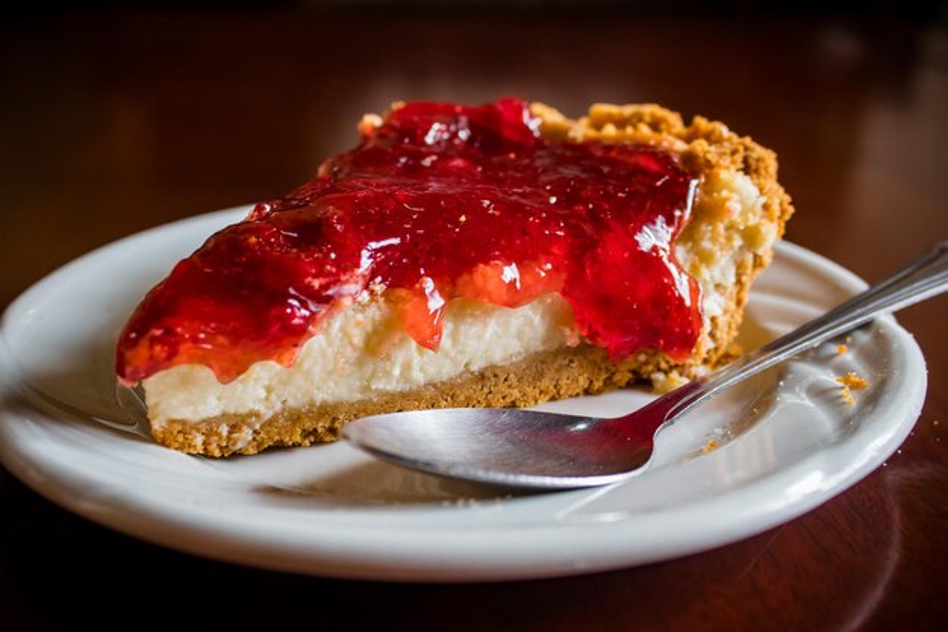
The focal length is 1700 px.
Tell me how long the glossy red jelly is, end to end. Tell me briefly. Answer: The real-world length of the glossy red jelly comes to approximately 0.097 m.
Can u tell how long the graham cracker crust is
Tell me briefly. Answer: The true length of the graham cracker crust, not its pixel size, is 0.118 m.
